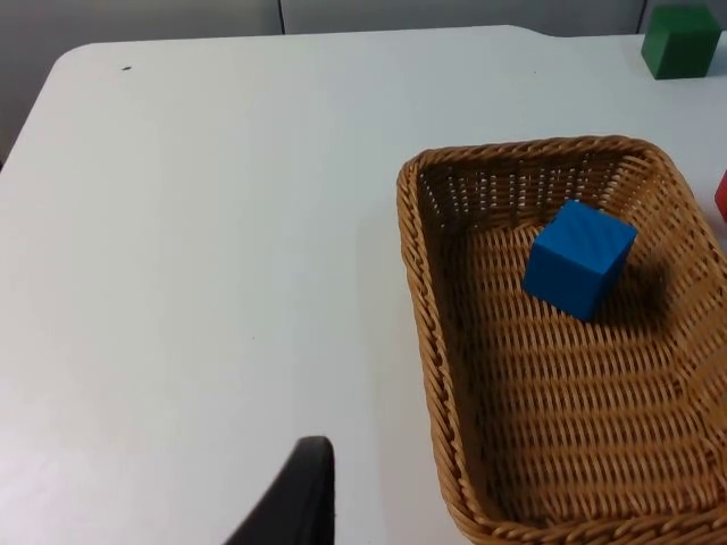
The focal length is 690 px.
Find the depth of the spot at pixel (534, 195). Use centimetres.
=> I'd say 53.5 cm.
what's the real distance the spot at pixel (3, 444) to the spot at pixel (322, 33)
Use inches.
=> It comes to 22.6 in.
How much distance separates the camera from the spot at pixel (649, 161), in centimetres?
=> Roughly 50.6 cm.
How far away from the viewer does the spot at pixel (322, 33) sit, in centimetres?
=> About 82.3 cm.
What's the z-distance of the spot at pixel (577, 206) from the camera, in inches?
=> Its depth is about 18.7 in.
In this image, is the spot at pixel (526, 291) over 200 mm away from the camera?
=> Yep.
